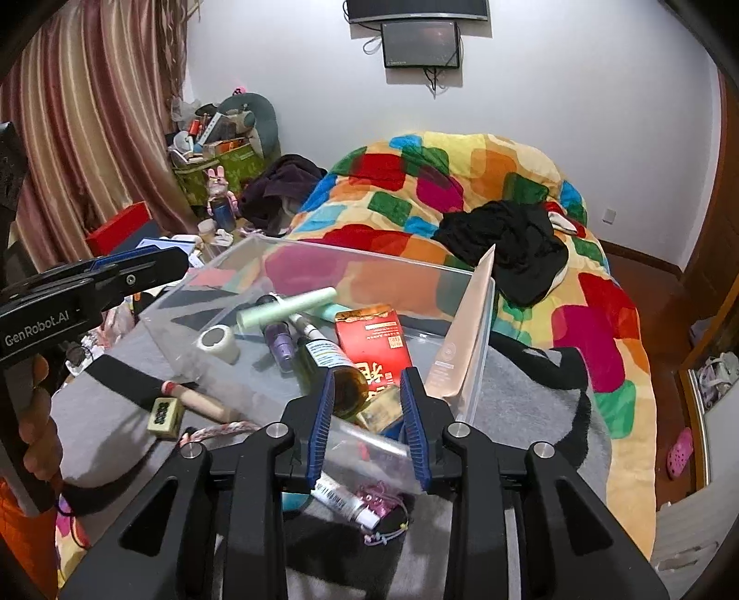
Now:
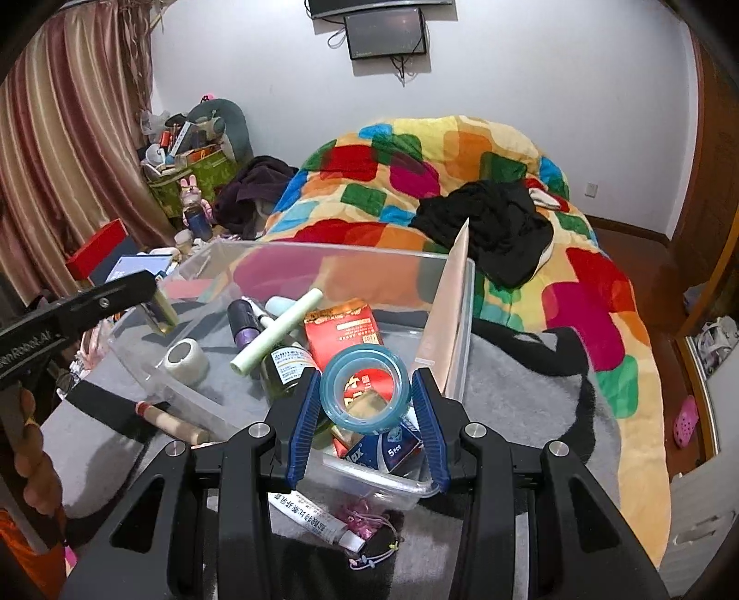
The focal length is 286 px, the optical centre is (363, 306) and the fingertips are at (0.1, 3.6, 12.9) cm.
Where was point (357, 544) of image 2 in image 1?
[372, 521]
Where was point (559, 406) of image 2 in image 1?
[559, 416]
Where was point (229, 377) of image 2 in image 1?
[259, 364]
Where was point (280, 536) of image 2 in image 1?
[300, 513]
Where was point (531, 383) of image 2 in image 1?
[536, 394]
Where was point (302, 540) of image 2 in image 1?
[322, 517]
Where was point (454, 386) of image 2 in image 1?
[471, 390]
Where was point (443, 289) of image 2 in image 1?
[466, 303]
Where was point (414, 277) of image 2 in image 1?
[434, 288]
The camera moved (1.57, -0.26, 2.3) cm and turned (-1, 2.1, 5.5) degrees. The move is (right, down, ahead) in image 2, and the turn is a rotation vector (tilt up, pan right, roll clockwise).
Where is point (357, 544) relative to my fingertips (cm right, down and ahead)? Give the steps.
Same point in image 1: (372, 521)
Lens distortion: too large to triangulate
Depth ~ 11.0 cm
Right of the camera ~ -0.3 cm
Down from the camera ~ 12.4 cm
Offset = (right, down, depth) - fingertips = (-0.3, 12.4, 11.0) - (0.1, 3.6, 12.9) = (-0.4, 8.8, -1.9) cm
Would closing now pinch that exact spot? no
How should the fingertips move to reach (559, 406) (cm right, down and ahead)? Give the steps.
Same point in image 1: (559, 416)
Lens distortion: large, but it has little effect on this depth
With the camera's turn undone = (559, 416) rotated by (1, -2.1, -5.5) degrees = (552, 390)
Parallax in y = 390 - 406 = -16 px
Pixels from centre = 390 - 306 = 84 px
Depth = (focal length * move down - pixels from centre * move ahead) / parallax = (286 * (-0.26) - 84 * 2.3) / (-16) = (-74.36 - 193.2) / (-16) = -267.56 / (-16) = 16.7 cm
Right of the camera ~ 14.6 cm
Down from the camera ~ 7.5 cm
Offset = (right, down, depth) - fingertips = (14.6, 7.5, 16.7) - (0.1, 3.6, 12.9) = (14.5, 3.9, 3.8) cm
Would closing now pinch that exact spot? no
